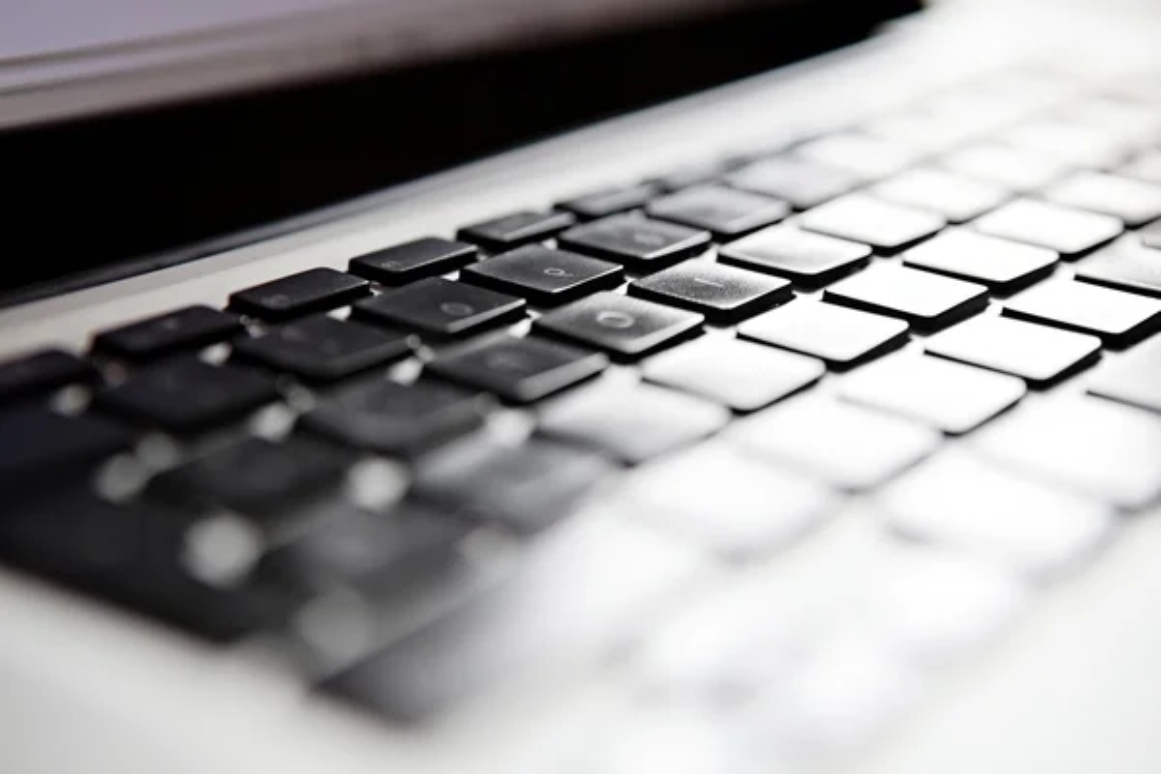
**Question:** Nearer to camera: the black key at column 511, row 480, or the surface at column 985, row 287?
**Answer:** the black key at column 511, row 480

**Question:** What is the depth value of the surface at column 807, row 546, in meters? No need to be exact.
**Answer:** Maybe 0.15 meters.

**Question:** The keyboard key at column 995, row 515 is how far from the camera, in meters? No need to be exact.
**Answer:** 0.15 meters.

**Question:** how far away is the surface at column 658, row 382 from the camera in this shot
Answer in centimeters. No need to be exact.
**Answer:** Estimated at 17 centimeters.

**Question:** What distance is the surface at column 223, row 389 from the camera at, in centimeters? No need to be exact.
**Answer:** Somewhere near 16 centimeters.

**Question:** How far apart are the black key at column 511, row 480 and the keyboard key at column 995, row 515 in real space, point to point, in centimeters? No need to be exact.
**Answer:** About 4 centimeters, straight-line.

